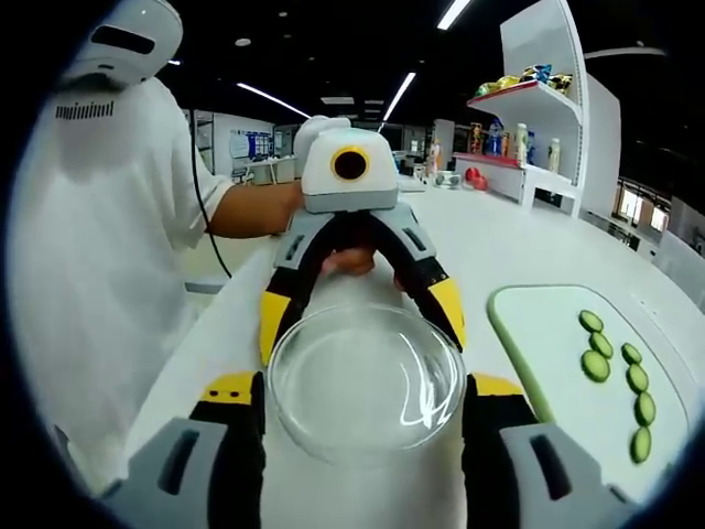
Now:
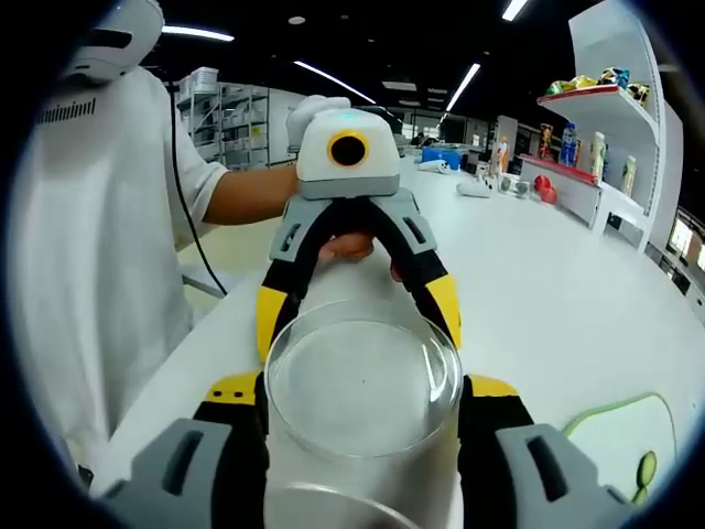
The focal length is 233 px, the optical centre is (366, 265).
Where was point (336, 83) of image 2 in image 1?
[276, 102]
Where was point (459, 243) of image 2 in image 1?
hidden
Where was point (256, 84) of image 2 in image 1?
[201, 109]
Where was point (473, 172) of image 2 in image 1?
[410, 174]
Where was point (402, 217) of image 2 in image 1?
moved
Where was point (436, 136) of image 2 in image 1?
hidden
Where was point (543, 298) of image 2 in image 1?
[466, 241]
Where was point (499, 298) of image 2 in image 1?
[432, 242]
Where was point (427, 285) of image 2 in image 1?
moved
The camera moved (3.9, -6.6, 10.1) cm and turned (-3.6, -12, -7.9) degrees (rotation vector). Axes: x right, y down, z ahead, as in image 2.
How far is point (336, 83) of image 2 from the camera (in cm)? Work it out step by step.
Match in image 1: (276, 102)
Lens distortion: too large to triangulate
Estimated depth ≈ 471.3 cm
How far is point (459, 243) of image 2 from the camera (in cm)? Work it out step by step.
Match in image 1: hidden, so can't triangulate
Estimated depth ≈ 29.2 cm
